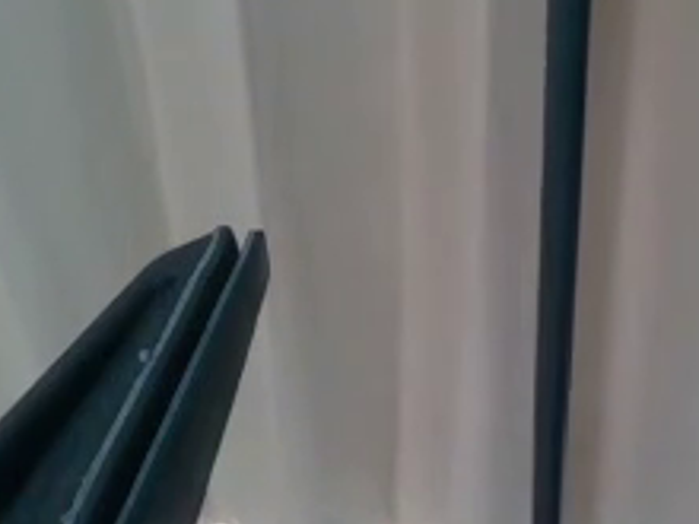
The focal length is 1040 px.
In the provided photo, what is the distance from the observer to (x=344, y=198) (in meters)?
0.82

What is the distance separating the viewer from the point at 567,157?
558 mm

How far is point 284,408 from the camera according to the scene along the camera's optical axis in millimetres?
936

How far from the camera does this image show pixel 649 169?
751mm

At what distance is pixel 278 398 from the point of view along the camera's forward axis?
933mm

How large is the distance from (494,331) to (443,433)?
5.62 inches

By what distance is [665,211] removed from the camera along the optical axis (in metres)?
0.76

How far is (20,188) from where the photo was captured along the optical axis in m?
0.88

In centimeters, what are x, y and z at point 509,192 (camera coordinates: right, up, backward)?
(11.7, 5.2, -76.0)

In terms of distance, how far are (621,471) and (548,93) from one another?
47.1cm

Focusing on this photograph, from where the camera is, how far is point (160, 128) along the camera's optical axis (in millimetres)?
839

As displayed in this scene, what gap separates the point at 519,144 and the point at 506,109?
0.03 meters

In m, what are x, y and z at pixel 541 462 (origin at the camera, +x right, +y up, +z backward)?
(0.124, -0.129, -0.667)

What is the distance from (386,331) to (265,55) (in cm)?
25.9

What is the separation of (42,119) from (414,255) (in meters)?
0.29

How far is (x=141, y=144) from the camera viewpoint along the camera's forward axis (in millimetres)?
859

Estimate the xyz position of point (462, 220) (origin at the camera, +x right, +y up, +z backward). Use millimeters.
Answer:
(85, 32, -787)

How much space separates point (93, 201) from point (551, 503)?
440 millimetres
